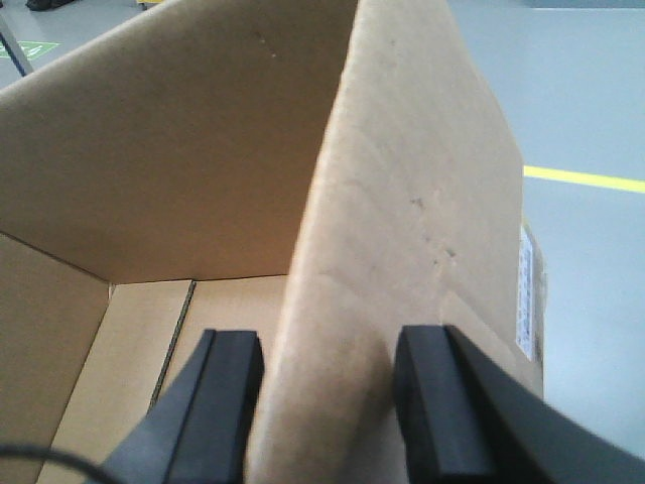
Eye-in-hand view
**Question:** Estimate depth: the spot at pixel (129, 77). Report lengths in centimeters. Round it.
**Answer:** 20 centimeters

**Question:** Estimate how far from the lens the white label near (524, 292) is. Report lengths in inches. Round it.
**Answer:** 9 inches

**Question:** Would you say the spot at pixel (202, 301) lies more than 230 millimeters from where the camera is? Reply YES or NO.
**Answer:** YES

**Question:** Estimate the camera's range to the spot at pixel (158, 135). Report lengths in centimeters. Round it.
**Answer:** 23 centimeters

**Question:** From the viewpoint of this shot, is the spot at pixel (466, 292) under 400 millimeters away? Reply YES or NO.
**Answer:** YES

